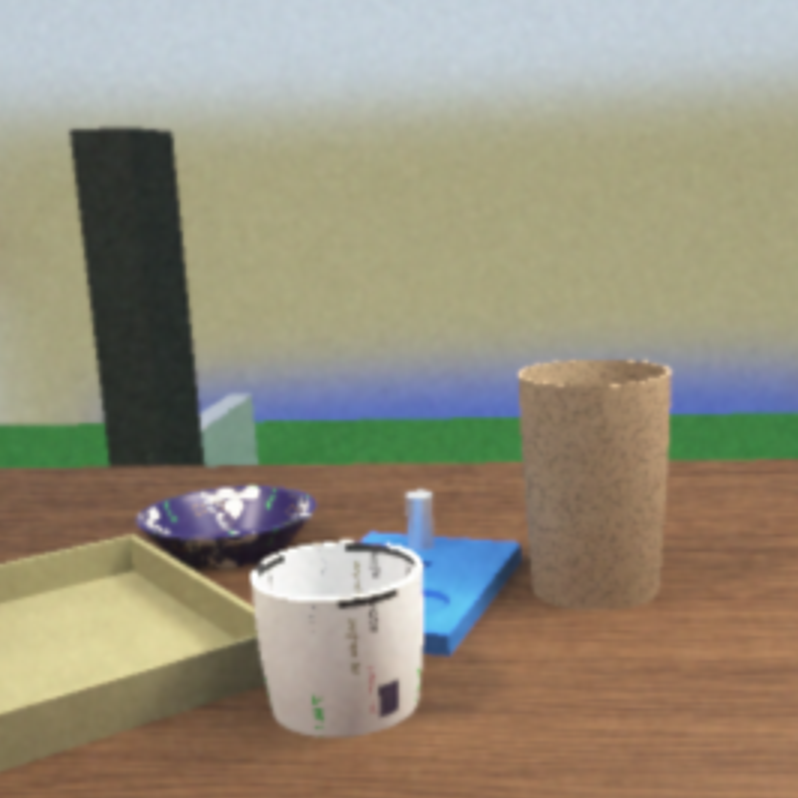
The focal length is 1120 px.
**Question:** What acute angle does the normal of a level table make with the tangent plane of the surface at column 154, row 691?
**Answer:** Approximately 0°

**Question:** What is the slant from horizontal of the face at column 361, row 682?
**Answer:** Approximately 85°

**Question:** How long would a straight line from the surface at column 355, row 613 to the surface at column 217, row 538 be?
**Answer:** Approximately 23 cm

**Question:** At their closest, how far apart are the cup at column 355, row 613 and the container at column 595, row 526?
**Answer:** Approximately 11 cm

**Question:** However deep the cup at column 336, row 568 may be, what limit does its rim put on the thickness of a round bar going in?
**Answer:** Approximately 7 cm

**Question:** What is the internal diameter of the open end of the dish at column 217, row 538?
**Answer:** Approximately 11 cm

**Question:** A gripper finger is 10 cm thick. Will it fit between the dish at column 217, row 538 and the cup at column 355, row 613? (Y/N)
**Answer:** Y

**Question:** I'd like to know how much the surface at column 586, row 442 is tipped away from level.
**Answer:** Approximately 88°

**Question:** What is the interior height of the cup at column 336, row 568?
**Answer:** Approximately 6 cm

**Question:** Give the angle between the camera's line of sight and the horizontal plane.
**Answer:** Approximately 11°

